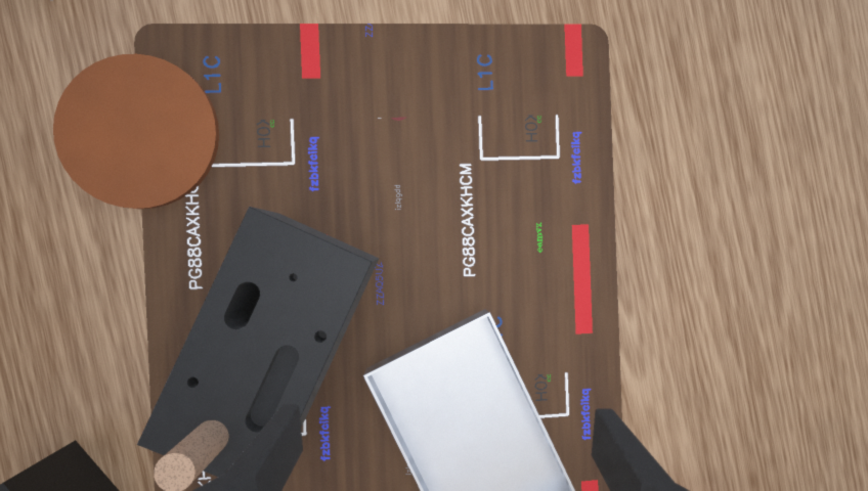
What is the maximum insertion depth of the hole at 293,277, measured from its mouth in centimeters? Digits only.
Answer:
0.7
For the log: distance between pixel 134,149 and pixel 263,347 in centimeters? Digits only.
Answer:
14.9
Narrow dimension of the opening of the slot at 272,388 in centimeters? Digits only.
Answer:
1.2
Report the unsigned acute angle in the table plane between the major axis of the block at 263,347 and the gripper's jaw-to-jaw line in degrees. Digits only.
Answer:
65
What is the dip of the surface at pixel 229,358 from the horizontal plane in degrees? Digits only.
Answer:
0
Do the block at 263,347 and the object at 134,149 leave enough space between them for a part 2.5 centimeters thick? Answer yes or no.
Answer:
yes
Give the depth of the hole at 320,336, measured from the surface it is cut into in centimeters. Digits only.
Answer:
0.9
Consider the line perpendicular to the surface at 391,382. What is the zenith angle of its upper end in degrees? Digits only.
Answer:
0
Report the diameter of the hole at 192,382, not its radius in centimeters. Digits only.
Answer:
0.6
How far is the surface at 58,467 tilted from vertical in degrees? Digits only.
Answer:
0
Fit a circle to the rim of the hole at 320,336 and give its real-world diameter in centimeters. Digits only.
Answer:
0.6
